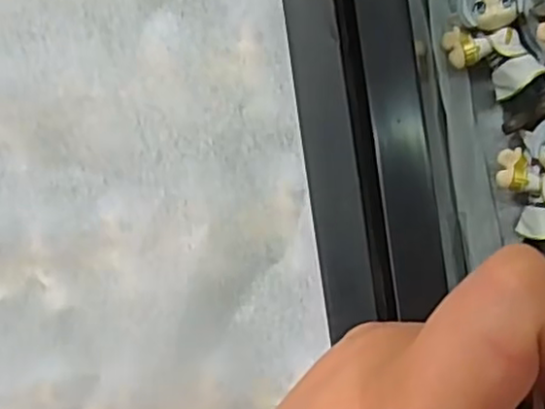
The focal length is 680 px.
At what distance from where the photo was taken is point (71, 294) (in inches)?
12.13

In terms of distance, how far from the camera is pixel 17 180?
12.39 inches

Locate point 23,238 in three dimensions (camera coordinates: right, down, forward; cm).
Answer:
(-10.6, 1.6, 31.4)

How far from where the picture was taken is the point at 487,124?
0.280m

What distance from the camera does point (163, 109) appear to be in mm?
285

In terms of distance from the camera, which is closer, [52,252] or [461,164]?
[461,164]

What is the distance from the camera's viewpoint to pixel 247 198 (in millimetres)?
279

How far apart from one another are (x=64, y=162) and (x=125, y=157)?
0.099 ft

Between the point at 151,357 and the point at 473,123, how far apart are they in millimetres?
166

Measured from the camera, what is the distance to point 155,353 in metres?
0.287

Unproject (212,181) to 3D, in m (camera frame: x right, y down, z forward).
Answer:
(-0.023, -0.009, 0.280)

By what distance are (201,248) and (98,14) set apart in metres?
0.104

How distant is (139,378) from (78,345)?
3.4 cm

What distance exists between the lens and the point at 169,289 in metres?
0.285

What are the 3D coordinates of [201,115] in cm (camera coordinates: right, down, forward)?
(-2.7, -3.5, 28.3)

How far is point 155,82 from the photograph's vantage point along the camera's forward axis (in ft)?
0.948

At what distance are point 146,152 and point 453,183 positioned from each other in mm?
123

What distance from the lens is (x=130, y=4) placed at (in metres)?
0.298

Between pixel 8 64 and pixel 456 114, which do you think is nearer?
pixel 456 114
